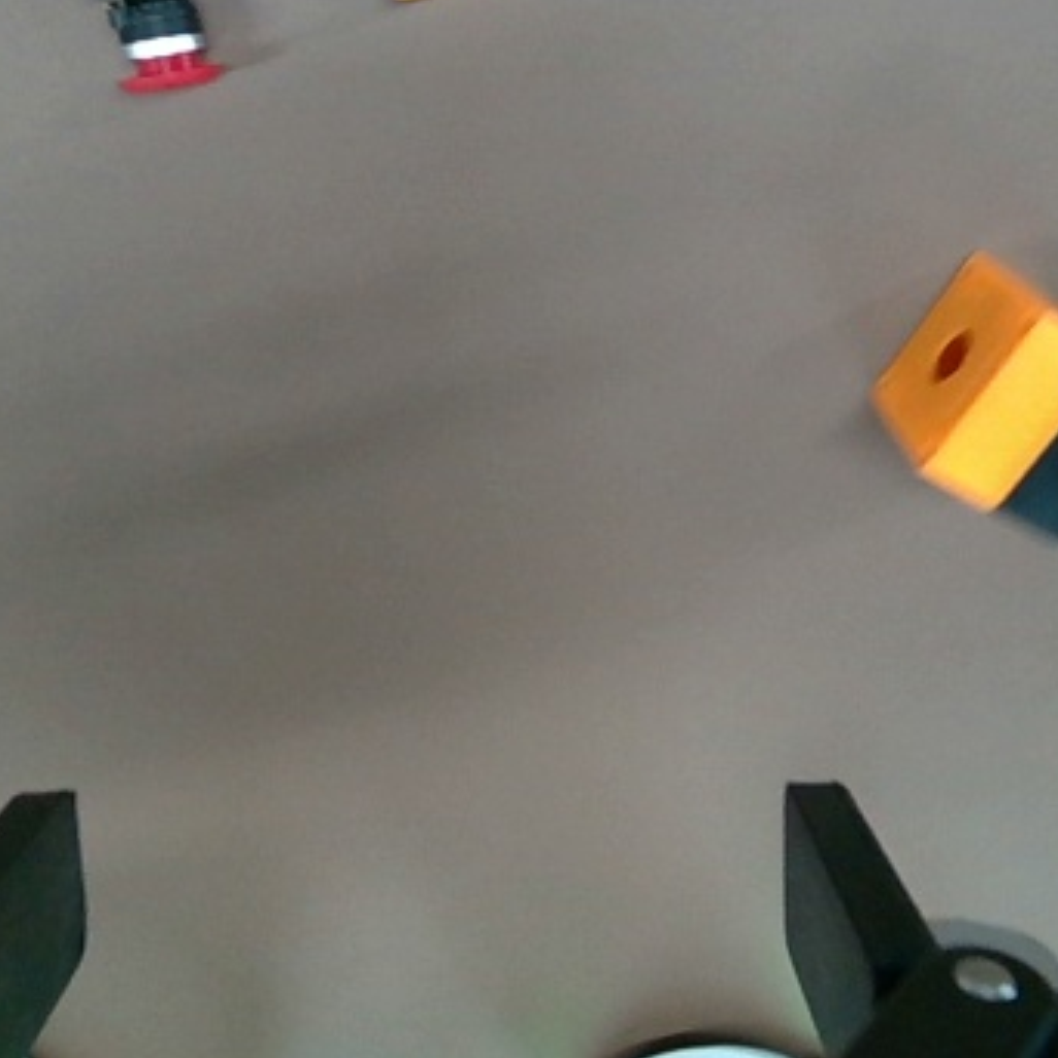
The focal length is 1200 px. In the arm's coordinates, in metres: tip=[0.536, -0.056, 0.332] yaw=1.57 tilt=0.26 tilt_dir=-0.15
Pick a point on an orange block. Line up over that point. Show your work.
Orange block: at (994, 369)
Where the gripper would land: (507, 210)
Gap right in the picture ≈ 0.176 m
Gap up in the picture ≈ -0.042 m
Picture right, in the arm's axes = (cos(yaw), sin(yaw)) = (cos(1.57), sin(1.57)) = (0.001, 1.000)
Picture up, in the arm's axes = (-sin(yaw), cos(yaw)) = (-1.000, 0.001)
Move = gap right · picture right + gap up · picture up = 0.176 · (0.001, 1.000) + (-0.042) · (-1.000, 0.001) = (0.042, 0.176) m
New position = tip + move = (0.536, -0.056) + (0.042, 0.176) = (0.578, 0.120) m
Distance to move = √(0.042² + 0.176²) = 0.181 m
Lined up already (within 0.02 m)? 0.181 ≥ 0.02, so no
